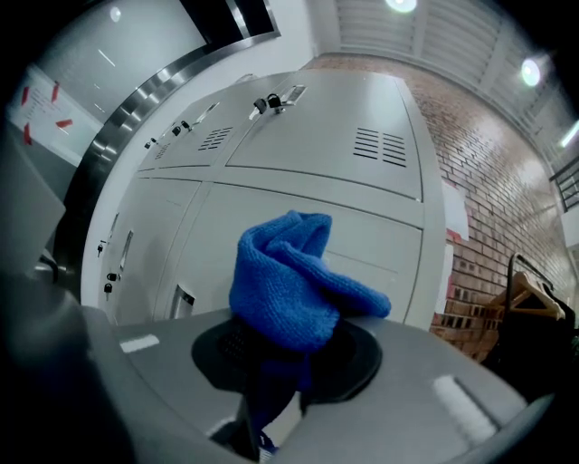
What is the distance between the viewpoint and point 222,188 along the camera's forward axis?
0.562 ft

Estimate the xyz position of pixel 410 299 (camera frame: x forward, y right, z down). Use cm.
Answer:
(8.7, 10.2, 5.8)

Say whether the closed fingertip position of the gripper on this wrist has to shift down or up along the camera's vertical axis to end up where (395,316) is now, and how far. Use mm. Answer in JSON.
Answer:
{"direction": "down", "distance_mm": 18}

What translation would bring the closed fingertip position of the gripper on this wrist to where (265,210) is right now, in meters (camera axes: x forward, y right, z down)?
(0.037, -0.020, -0.076)

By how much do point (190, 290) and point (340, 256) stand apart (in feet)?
0.570

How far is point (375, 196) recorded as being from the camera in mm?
121

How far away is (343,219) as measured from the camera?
122mm

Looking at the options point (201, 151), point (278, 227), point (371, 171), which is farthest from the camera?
point (201, 151)

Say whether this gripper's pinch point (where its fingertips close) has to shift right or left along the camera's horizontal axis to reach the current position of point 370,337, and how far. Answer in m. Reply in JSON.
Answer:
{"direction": "right", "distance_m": 0.044}

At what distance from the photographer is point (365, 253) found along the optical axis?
0.109 m

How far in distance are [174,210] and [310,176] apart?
0.223m

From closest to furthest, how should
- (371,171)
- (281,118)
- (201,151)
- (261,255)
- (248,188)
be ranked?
1. (261,255)
2. (371,171)
3. (248,188)
4. (281,118)
5. (201,151)

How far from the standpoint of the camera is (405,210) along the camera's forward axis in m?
0.110

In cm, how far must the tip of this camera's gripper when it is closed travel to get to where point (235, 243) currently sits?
7.4

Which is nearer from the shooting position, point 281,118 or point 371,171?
point 371,171

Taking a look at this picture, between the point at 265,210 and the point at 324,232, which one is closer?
the point at 324,232

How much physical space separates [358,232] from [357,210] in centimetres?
2.2

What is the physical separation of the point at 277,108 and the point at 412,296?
321 millimetres

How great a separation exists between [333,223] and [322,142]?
0.113 meters

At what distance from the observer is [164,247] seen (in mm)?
170

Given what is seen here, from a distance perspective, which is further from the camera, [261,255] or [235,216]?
[235,216]

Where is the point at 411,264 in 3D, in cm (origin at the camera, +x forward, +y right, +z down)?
(9.6, 10.6, 2.8)

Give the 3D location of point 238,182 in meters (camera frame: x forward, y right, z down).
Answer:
(0.166, -0.068, -0.064)

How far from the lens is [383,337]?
4.5 centimetres

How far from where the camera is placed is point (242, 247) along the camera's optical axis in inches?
2.94

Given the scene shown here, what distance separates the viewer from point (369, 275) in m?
0.103

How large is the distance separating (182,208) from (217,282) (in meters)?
0.139
